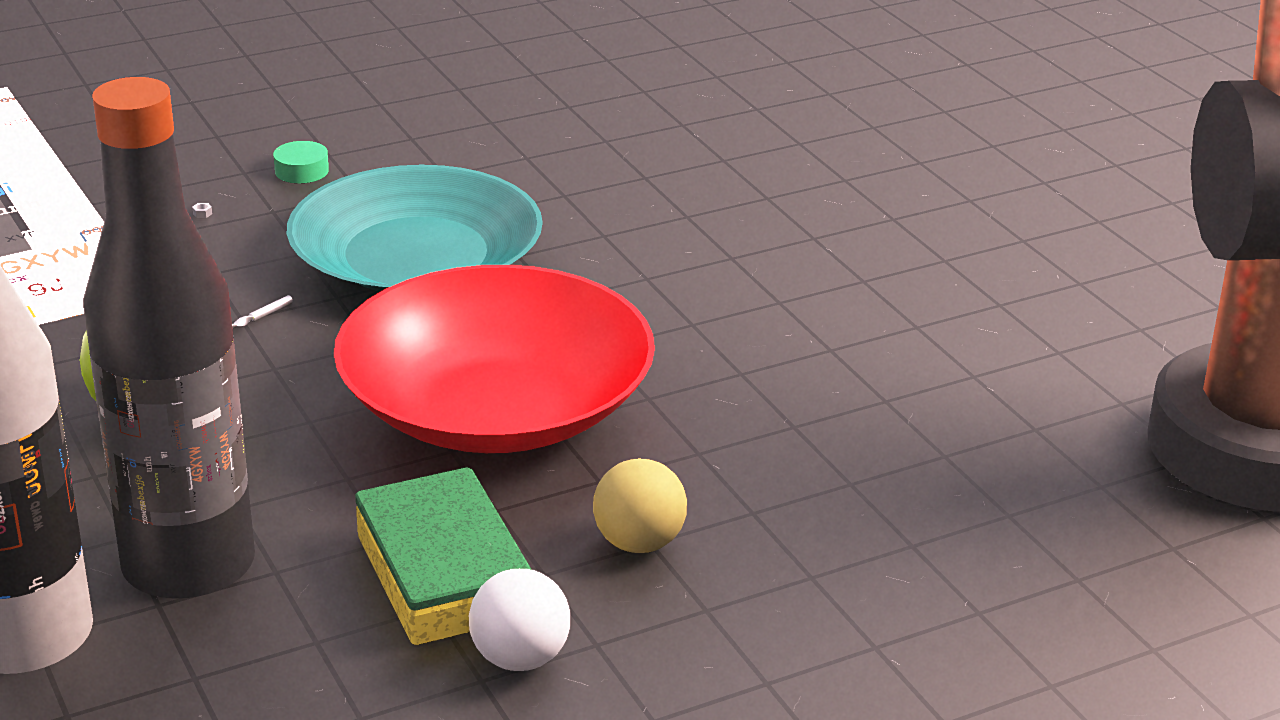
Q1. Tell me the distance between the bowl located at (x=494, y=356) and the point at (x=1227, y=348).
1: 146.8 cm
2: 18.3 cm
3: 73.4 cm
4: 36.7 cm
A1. 4

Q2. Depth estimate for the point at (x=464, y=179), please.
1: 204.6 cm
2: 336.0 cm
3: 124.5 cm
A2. 3

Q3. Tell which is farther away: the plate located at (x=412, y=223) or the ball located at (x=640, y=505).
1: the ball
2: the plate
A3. 2

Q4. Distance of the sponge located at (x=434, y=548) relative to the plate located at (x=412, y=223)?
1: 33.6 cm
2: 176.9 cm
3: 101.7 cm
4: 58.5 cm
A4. 1

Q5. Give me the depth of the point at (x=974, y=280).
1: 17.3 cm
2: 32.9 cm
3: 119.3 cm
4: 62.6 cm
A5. 3

